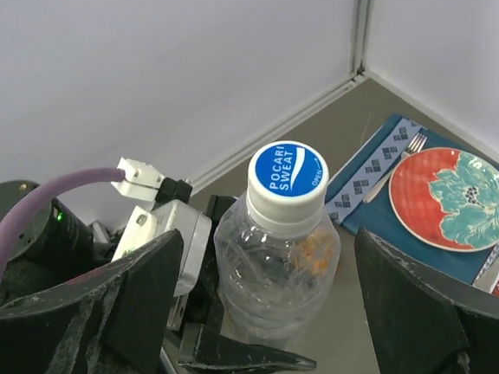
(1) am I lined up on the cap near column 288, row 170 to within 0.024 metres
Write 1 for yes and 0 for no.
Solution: 0
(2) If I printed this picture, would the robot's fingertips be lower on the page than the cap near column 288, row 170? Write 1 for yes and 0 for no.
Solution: 1
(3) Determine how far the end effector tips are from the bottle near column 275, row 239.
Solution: ~1.3 centimetres
